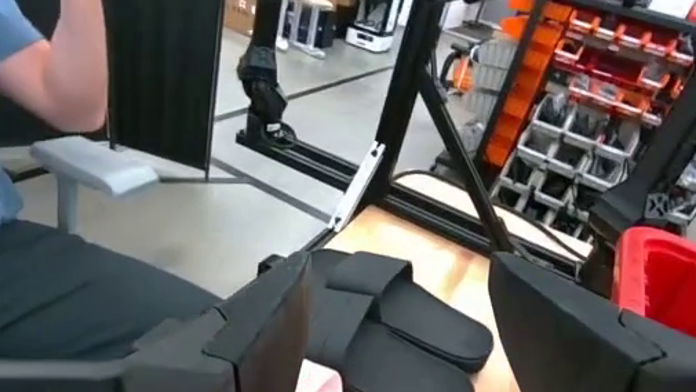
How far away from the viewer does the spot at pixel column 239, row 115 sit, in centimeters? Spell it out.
three hundred eight centimetres
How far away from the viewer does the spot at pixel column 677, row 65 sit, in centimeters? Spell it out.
one hundred eighty centimetres
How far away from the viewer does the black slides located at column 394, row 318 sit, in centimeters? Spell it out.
forty-nine centimetres
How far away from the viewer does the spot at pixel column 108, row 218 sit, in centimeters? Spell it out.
one hundred eighty-six centimetres
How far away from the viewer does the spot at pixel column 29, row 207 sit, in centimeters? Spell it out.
one hundred eighty-two centimetres
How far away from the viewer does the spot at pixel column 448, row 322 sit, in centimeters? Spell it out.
fifty centimetres
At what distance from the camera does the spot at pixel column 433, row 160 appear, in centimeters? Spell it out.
two hundred ninety-four centimetres
